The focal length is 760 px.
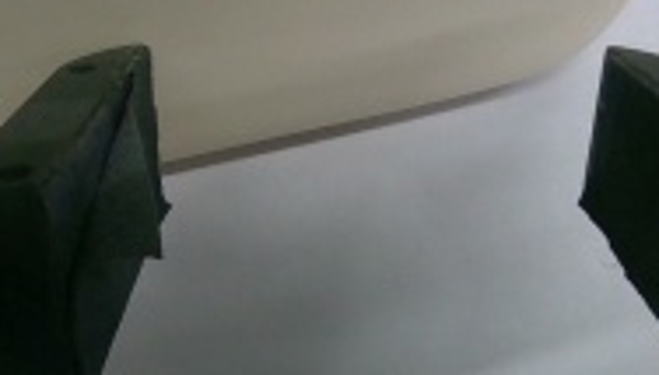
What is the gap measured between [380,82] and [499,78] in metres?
0.03

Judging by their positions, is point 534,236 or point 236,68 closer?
point 236,68

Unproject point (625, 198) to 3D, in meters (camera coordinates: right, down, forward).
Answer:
(0.039, 0.001, 0.100)

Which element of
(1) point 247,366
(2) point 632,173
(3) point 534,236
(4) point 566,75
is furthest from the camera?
(4) point 566,75

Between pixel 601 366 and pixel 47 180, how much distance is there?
10.4cm

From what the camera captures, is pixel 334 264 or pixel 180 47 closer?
pixel 180 47

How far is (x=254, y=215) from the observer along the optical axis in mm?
140

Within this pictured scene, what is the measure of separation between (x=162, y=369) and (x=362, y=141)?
5.7 cm

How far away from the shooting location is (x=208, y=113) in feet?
0.41

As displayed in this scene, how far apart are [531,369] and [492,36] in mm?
60

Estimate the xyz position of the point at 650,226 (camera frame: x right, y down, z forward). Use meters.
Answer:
(0.040, 0.005, 0.095)

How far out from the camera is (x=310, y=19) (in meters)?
0.11

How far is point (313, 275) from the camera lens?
13.6 cm

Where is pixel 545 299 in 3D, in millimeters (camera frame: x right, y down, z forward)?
(40, 21, 141)

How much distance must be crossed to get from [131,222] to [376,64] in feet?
0.18

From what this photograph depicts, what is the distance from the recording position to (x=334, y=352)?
13.0cm

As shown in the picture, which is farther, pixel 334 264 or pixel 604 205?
pixel 334 264

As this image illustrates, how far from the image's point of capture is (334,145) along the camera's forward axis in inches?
5.88

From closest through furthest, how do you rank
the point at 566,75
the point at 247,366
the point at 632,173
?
the point at 632,173
the point at 247,366
the point at 566,75

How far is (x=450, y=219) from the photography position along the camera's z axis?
14.6 centimetres

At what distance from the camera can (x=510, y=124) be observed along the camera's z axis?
160 mm

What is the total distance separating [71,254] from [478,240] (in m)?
0.09

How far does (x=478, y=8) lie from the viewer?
0.414ft
